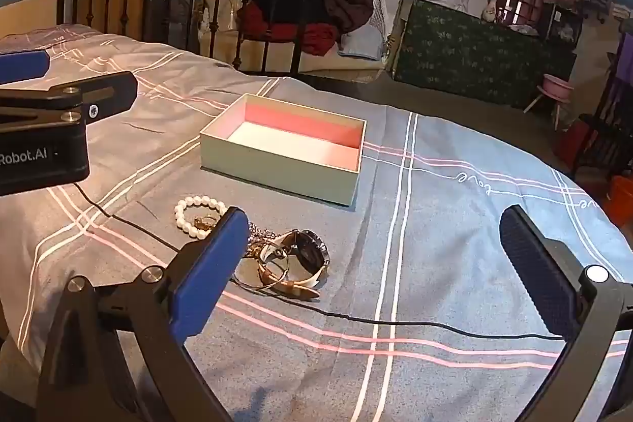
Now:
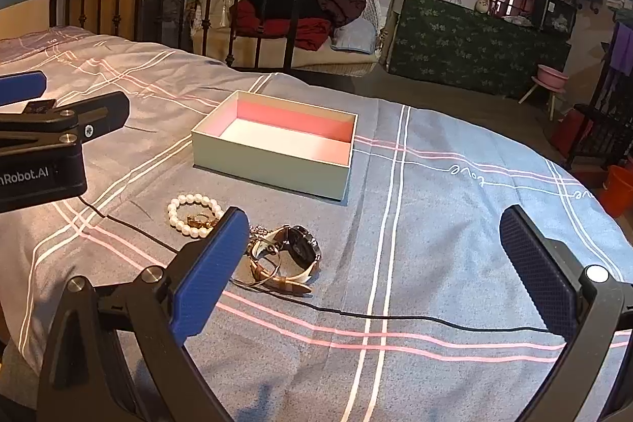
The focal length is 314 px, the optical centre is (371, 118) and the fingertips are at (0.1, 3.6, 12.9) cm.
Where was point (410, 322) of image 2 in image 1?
[417, 328]
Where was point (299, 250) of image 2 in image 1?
[307, 254]
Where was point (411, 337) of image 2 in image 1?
[419, 343]
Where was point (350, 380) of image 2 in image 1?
[358, 385]
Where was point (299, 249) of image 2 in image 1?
[307, 254]
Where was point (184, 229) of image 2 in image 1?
[191, 230]
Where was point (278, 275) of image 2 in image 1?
[286, 280]
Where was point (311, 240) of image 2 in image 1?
[320, 245]
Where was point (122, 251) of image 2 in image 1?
[128, 251]
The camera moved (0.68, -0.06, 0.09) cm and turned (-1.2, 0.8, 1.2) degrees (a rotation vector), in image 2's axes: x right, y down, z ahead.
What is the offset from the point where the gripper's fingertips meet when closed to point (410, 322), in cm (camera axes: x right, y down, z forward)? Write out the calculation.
Match in image 1: (417, 328)
Lens distortion: too large to triangulate
Depth by eye ≈ 21.4 cm
Right of the camera ≈ 3.1 cm
Down from the camera ≈ 16.6 cm
From the fingertips = (right, down, depth) - fingertips = (3.1, 16.6, 21.4) - (0.1, 3.6, 12.9) = (3.0, 13.0, 8.5) cm
Is that point where the fingertips would close? no
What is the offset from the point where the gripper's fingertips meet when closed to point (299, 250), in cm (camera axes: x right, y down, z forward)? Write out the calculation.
Match in image 1: (307, 254)
Lens distortion: small
With the camera's turn undone = (307, 254) rotated by (1.2, -0.8, -1.2) degrees = (306, 248)
Parallax in x = 306 - 299 = 7 px, too small to triangulate
Depth by eye ≈ 26.4 cm
Right of the camera ≈ -6.7 cm
Down from the camera ≈ 12.1 cm
From the fingertips = (right, down, depth) - fingertips = (-6.7, 12.1, 26.4) - (0.1, 3.6, 12.9) = (-6.8, 8.5, 13.5) cm
Is that point where the fingertips would close? no
